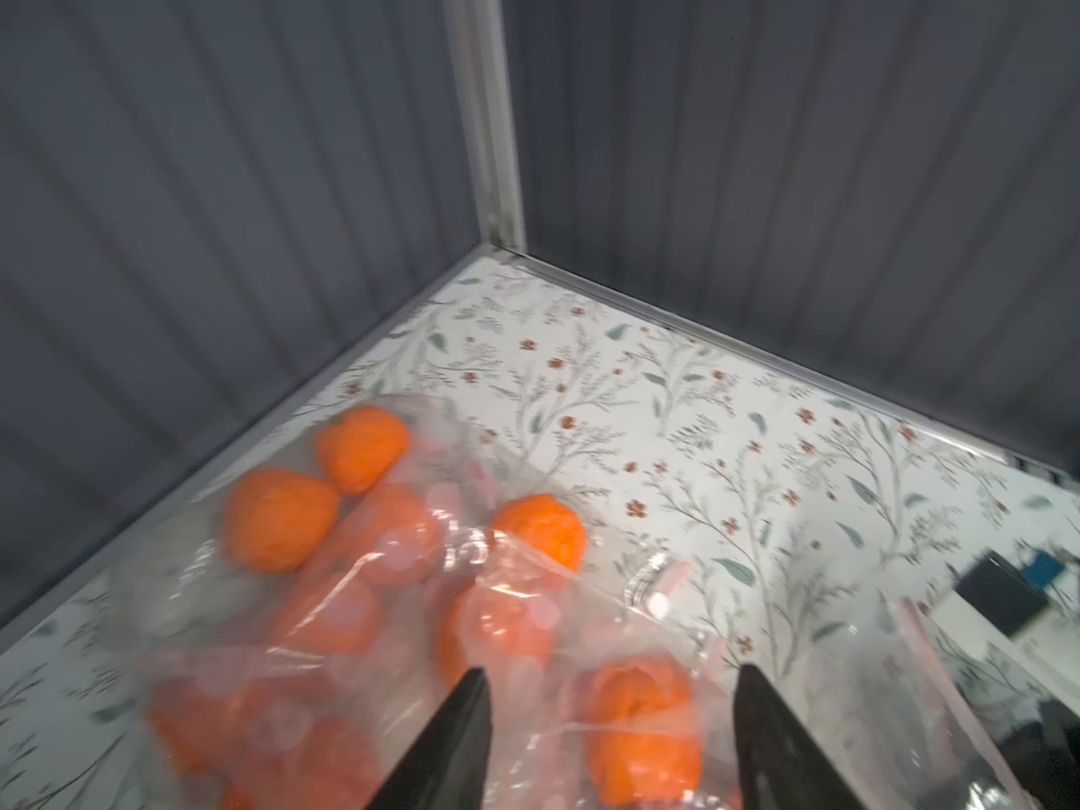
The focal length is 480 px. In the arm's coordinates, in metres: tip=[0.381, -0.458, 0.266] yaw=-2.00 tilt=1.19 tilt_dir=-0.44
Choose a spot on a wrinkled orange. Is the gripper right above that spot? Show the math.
Wrinkled orange: pixel (644, 748)
Where the gripper would land: (596, 794)
Gap right in the image ≈ 0.024 m
Gap up in the image ≈ 0.017 m
Image right, in the arm's axes = (cos(yaw), sin(yaw)) = (cos(-2.00), sin(-2.00)) = (-0.416, -0.909)
Image up, in the arm's axes = (-sin(yaw), cos(yaw)) = (0.909, -0.416)
Move = gap right × image right + gap up × image up = 0.024 × (-0.416, -0.909) + 0.017 × (0.909, -0.416) = (0.005, -0.029) m
Target = tip + move = (0.381, -0.458) + (0.005, -0.029) = (0.386, -0.487) m
Distance to move = √(0.005² + (-0.029)²) = 0.029 m
Lined up (within 0.02 m)? 0.029 ≥ 0.02, so no
